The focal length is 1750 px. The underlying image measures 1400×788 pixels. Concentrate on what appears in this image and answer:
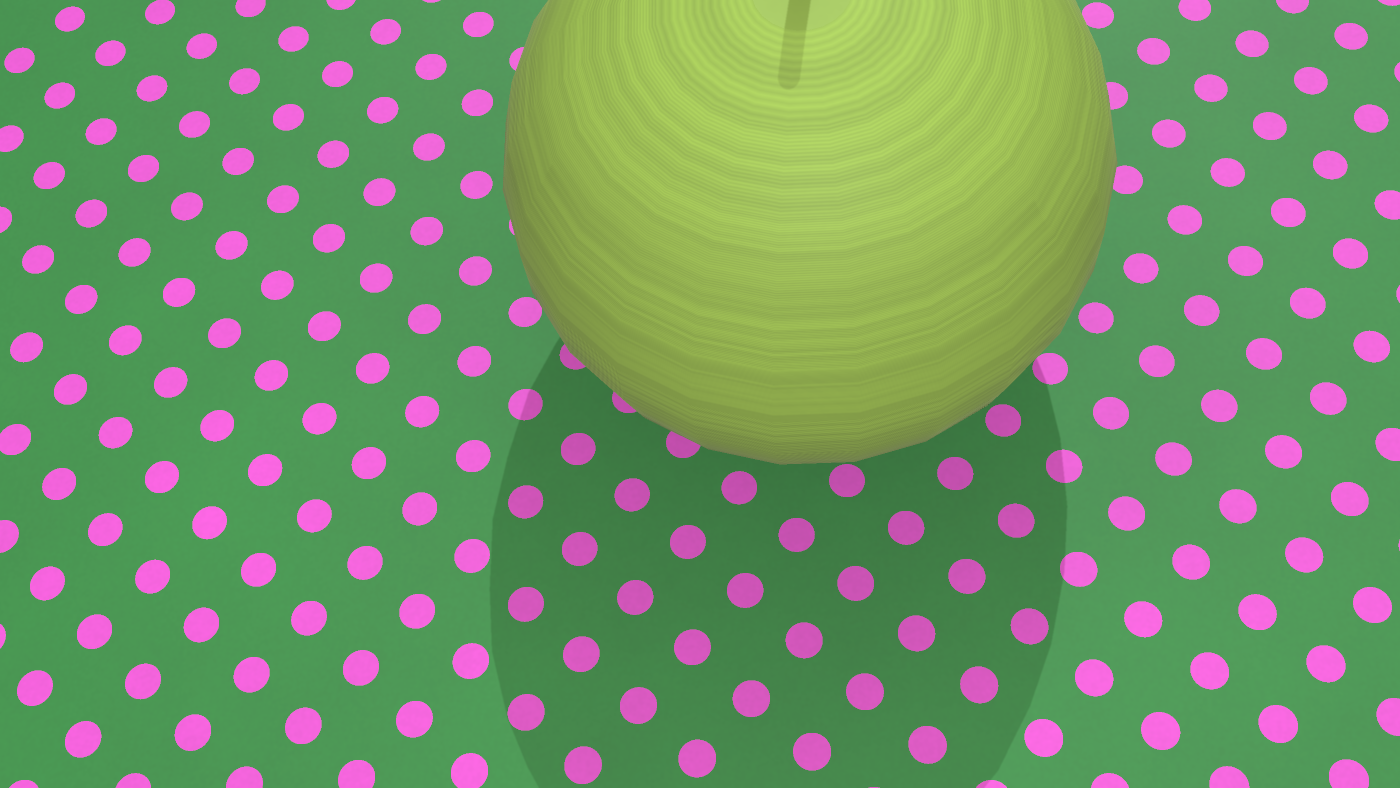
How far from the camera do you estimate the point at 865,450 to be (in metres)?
0.224

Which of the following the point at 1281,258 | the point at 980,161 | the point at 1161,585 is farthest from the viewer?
the point at 1281,258

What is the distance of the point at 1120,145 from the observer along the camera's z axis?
0.276 m

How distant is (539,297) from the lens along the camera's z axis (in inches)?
9.07

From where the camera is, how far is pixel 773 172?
19.7cm

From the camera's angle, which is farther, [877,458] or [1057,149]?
[877,458]

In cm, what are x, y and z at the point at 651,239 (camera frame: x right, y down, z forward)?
(-0.6, -1.8, 20.3)

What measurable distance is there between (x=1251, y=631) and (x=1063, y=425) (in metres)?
0.039

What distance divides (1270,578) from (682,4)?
0.382 feet

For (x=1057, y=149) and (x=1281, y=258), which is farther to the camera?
(x=1281, y=258)

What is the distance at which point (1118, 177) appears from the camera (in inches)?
10.77

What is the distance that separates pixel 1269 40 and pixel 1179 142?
0.082 ft

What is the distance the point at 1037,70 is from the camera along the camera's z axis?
20.5 centimetres

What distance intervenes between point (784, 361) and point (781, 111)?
0.029 m

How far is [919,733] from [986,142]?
0.085m

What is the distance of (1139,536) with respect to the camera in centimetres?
24.9

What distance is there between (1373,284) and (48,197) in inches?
8.27

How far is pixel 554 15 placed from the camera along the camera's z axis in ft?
0.715

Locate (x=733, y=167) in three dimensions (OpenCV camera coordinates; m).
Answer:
(0.004, -0.026, 0.198)

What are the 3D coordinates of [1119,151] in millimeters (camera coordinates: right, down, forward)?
(66, -38, 276)

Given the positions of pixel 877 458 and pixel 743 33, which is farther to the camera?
pixel 877 458

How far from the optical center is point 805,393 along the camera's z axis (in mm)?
210

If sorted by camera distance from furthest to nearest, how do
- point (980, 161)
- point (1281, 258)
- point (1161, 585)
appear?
point (1281, 258) → point (1161, 585) → point (980, 161)
